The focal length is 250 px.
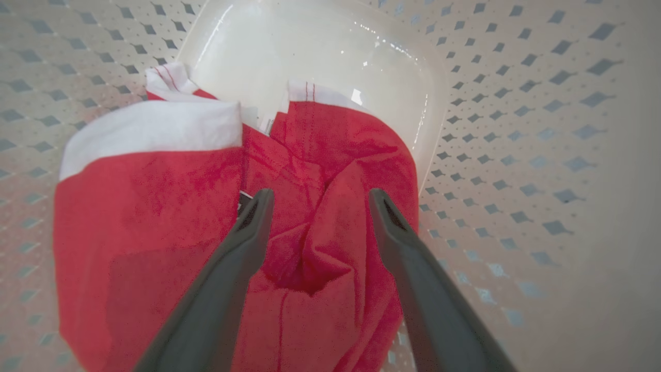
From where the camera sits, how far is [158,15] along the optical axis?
0.140 metres

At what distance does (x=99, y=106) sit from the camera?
13.0cm

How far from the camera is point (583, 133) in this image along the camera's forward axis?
8.7 cm

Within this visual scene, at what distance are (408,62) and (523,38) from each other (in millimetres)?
71

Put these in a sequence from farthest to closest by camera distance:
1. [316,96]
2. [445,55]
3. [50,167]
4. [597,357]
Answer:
[316,96] > [445,55] > [50,167] > [597,357]

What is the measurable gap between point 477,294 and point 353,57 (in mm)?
159

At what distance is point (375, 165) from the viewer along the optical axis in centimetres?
16.0

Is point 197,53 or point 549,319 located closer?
point 549,319

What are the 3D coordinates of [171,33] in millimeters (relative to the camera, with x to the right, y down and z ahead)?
(-98, -90, 153)

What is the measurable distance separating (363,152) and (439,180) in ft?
0.166

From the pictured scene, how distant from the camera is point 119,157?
4.47 inches

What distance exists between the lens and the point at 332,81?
180 mm

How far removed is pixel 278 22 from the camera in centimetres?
17.5

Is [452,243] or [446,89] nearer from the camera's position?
[452,243]

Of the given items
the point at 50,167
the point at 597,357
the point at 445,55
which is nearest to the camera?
the point at 597,357

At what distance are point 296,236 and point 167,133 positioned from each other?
0.293 feet

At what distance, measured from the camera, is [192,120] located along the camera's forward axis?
0.126 meters

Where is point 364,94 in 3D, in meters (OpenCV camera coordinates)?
(0.025, -0.060, 0.180)

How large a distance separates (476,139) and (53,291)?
9.43 inches

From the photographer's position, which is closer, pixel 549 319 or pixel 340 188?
pixel 549 319

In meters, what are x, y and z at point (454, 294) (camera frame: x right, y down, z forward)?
(0.031, 0.028, 0.061)

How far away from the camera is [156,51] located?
150 millimetres

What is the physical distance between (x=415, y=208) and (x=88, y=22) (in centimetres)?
19.4
